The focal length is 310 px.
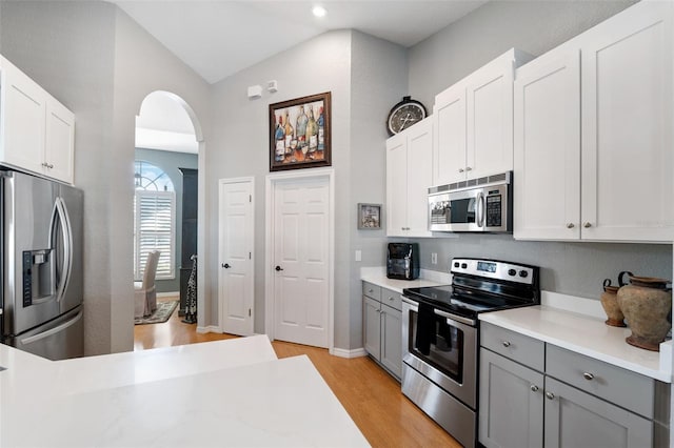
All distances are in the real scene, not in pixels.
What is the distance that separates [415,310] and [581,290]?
1095 mm

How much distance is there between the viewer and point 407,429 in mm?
2184

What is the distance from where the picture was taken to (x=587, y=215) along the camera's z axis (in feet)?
5.35

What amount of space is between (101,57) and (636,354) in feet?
14.1

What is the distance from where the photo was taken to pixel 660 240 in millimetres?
1365

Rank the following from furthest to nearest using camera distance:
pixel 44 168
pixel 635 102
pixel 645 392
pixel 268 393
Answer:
pixel 44 168
pixel 635 102
pixel 645 392
pixel 268 393

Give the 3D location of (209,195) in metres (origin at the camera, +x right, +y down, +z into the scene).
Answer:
(-1.79, -0.41, 4.35)

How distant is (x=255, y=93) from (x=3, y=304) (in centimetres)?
318

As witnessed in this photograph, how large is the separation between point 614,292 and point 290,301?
3075 millimetres

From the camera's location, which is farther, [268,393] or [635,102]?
[635,102]

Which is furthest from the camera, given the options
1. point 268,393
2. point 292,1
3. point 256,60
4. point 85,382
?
point 256,60

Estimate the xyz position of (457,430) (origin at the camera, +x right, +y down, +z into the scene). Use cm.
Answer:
(79, 135, 203)

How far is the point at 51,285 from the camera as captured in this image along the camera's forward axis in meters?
2.25

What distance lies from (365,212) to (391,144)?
0.82m

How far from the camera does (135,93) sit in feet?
10.3

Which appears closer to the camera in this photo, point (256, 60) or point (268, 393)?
point (268, 393)

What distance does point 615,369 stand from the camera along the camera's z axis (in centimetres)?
129

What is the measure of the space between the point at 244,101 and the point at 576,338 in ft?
13.7

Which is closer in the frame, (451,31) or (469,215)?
(469,215)

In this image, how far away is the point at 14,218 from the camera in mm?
1909

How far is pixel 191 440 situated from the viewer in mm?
583

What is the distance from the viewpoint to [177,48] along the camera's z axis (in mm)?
3705

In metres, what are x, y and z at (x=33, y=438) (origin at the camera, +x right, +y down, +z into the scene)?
(-0.57, 0.40, 0.58)
